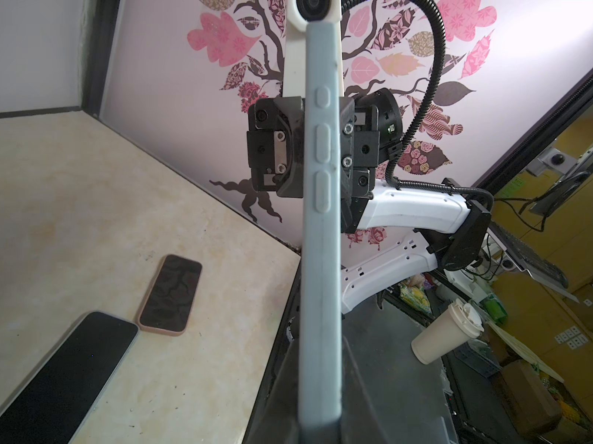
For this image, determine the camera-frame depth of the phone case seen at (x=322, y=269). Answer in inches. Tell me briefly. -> 2.6 in, roughly.
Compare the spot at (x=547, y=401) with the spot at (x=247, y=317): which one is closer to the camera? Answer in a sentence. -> The spot at (x=247, y=317) is nearer.
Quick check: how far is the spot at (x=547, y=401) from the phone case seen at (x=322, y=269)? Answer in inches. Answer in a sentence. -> I get 116.3 in.
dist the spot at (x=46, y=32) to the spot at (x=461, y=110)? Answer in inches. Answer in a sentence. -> The distance is about 38.4 in.
